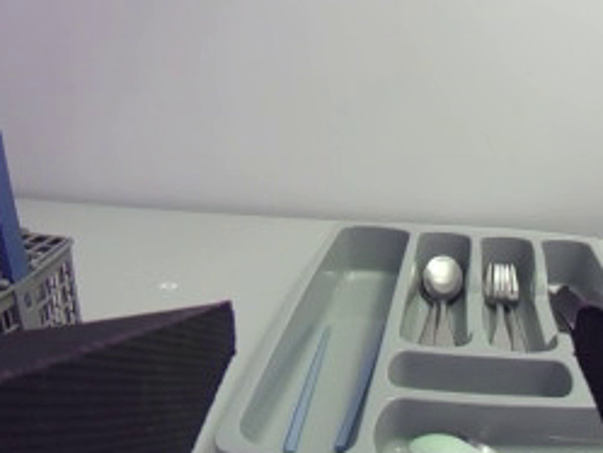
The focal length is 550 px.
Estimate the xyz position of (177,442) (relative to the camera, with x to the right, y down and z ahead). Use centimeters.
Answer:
(-2.2, 3.6, 8.5)

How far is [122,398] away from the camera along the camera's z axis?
0.231ft

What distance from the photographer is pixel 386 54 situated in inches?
28.93

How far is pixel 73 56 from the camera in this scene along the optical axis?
0.814 m

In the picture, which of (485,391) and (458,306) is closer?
(485,391)

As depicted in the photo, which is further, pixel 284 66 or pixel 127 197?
pixel 127 197

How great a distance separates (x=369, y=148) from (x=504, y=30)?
259 mm

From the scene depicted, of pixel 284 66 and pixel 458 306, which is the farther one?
pixel 284 66

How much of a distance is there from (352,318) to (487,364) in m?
0.176

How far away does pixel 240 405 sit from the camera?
0.334m

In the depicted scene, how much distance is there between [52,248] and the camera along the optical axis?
1.182 feet

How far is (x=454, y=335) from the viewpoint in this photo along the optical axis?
18.48 inches

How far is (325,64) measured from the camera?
75.3 cm

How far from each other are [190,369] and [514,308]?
488mm

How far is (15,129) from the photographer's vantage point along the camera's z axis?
0.876 metres

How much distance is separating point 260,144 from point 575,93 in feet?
1.539

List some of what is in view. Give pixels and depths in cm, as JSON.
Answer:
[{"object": "organizer", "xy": [296, 396], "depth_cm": 39.7}]

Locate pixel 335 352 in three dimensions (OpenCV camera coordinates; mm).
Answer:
(26, 107, 461)
